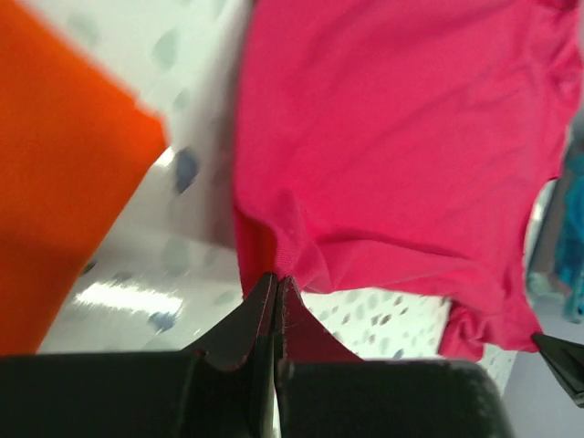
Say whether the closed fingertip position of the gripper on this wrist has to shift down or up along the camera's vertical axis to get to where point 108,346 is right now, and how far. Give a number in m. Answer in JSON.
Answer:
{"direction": "down", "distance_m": 0.032}

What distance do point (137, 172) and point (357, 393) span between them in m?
0.116

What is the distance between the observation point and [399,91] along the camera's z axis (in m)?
0.271

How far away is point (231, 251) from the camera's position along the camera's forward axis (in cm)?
19.5

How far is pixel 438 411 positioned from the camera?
31 millimetres

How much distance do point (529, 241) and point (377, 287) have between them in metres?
0.474

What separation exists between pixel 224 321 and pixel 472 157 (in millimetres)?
364

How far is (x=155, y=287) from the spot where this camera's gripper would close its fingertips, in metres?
0.064

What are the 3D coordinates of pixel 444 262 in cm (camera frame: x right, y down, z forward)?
(15.1, 4.1, 36.5)

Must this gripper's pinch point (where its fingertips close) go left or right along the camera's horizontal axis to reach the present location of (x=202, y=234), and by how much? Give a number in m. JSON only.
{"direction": "left", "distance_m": 0.040}

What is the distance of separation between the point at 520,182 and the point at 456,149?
20.1cm

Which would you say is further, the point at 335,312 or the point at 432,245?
the point at 432,245

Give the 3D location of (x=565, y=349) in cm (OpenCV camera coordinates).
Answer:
(35.9, 17.1, 47.2)

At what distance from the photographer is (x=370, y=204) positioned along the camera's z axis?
0.275 m

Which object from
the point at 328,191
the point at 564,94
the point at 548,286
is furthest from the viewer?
the point at 548,286

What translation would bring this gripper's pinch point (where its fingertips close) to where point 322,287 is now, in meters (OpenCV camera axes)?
(0.024, 0.018, 0.080)

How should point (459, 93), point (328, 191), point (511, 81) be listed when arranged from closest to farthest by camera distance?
point (328, 191) < point (459, 93) < point (511, 81)

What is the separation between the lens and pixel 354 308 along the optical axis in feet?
0.948

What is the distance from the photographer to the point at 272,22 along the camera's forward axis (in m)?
0.180

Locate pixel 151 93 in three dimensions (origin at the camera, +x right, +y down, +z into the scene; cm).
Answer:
(-6.2, -5.4, 14.9)

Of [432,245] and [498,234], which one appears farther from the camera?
[498,234]

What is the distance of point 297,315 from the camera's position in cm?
9.8

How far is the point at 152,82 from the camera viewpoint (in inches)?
5.85

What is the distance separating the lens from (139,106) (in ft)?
0.393

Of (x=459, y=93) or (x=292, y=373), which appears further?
(x=459, y=93)

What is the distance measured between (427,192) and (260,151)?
197 mm

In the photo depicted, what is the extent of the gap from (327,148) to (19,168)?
0.168 meters
